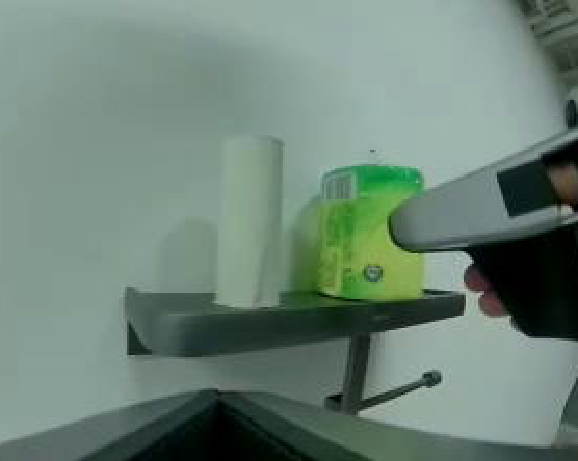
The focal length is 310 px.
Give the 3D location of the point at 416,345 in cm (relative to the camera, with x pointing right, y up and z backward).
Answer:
(17.3, -14.9, -40.0)

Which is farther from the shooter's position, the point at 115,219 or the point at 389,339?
the point at 389,339

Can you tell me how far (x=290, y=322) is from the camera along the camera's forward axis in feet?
0.51

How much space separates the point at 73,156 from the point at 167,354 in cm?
15.1

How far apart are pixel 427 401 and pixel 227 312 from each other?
0.42 m

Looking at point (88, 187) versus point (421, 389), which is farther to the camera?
point (421, 389)

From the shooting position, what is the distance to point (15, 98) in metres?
0.15

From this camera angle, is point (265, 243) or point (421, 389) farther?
point (421, 389)

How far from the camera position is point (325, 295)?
0.830 feet

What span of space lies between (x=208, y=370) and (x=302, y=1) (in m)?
0.39

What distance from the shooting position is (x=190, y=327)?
125 mm

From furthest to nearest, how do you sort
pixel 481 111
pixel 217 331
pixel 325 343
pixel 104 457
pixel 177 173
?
pixel 481 111
pixel 325 343
pixel 177 173
pixel 217 331
pixel 104 457

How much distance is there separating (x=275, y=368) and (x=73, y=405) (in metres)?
0.17

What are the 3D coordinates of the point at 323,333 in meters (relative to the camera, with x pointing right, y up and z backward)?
(0.020, -0.057, -0.171)

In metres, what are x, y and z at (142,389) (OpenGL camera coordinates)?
(-0.103, -0.118, -0.195)

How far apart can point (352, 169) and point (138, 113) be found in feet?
0.55

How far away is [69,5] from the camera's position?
174mm

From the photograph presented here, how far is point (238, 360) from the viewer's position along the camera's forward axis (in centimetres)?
24.3

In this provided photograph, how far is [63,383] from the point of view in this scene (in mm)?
163

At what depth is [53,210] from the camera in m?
0.17

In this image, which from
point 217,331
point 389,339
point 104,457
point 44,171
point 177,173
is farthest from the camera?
point 389,339

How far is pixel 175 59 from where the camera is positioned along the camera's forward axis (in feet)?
0.74

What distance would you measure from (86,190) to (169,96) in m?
0.10
